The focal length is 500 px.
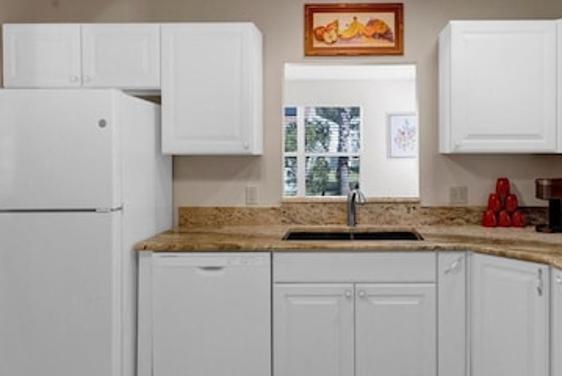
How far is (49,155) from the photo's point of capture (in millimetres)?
2412

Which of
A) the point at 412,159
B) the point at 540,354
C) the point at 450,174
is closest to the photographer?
the point at 540,354

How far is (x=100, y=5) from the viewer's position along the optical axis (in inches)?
126

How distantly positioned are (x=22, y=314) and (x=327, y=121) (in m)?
2.74

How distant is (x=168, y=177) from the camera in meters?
3.13

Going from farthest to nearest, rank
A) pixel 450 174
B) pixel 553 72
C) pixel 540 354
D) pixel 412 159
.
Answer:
pixel 412 159 > pixel 450 174 > pixel 553 72 > pixel 540 354

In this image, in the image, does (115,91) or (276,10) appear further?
(276,10)

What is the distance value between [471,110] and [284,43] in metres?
1.23

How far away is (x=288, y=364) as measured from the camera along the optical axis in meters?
2.53

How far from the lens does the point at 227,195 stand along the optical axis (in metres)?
3.20

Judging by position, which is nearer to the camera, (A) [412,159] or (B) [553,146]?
(B) [553,146]

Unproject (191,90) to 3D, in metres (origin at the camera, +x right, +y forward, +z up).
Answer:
(-0.49, 2.84, 0.55)

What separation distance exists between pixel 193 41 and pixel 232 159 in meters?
0.76

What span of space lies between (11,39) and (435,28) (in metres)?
2.48

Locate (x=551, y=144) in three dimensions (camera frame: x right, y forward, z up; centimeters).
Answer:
(149, 256, 24)

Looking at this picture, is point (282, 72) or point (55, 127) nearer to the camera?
point (55, 127)

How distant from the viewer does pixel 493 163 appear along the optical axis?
295 centimetres

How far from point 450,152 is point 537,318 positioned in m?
1.03

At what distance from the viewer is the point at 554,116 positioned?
2.53m

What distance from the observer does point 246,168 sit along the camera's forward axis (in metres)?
3.17

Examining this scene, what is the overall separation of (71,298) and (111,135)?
0.77 meters

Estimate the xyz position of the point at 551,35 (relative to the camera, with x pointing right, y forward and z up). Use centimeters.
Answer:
(147, 250, 83)

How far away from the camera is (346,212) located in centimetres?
310
